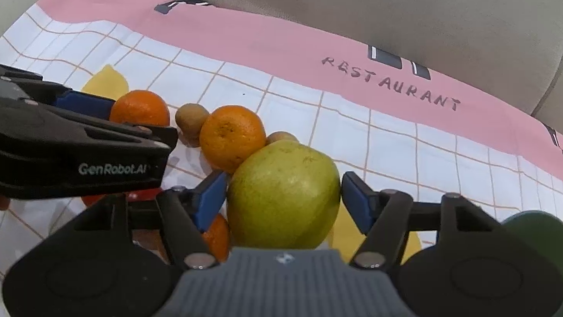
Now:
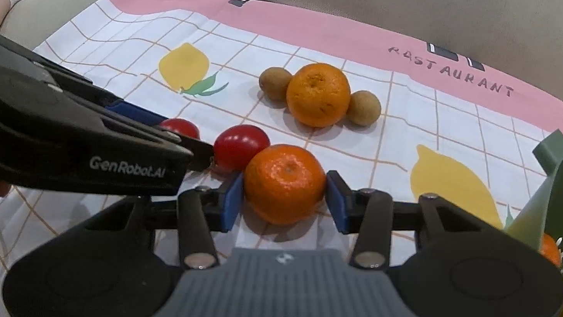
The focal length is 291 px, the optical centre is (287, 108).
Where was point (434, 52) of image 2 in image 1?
[375, 58]
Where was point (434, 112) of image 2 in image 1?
[365, 140]
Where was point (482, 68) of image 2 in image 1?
[428, 76]
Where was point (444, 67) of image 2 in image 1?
[384, 78]
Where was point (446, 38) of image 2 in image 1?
[390, 40]
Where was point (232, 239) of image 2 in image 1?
hidden
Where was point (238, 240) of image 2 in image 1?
hidden
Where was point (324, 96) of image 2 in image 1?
[234, 148]
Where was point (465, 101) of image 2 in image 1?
[403, 122]
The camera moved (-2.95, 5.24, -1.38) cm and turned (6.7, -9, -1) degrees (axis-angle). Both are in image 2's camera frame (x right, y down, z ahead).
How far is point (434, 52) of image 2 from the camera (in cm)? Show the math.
In image 1: (375, 58)
Lens distortion: too large to triangulate
Estimated depth ≈ 33.0 cm
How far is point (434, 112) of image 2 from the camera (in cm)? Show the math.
In image 1: (365, 140)
Lens distortion: too large to triangulate
Estimated depth ≈ 23.7 cm
